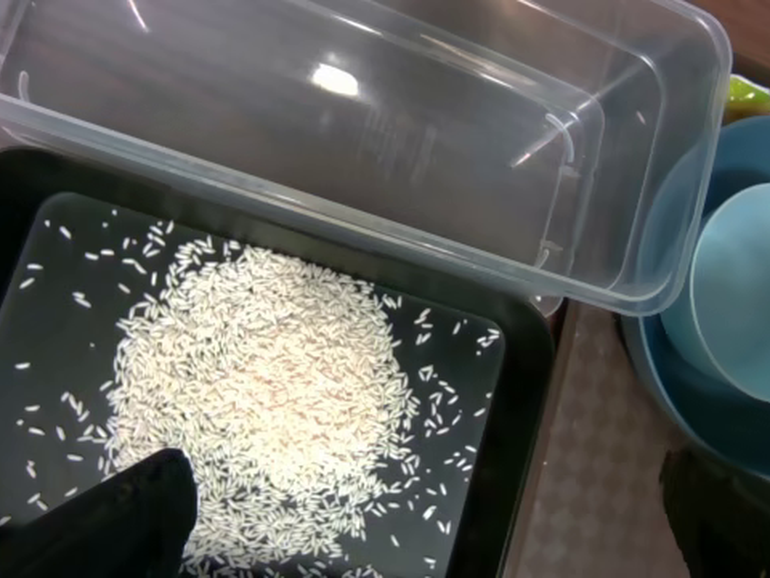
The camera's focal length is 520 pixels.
> Is the black tray seen at (10, 185) at a distance of less than 54 cm from the tips of the gripper fingers? Yes or no?
Yes
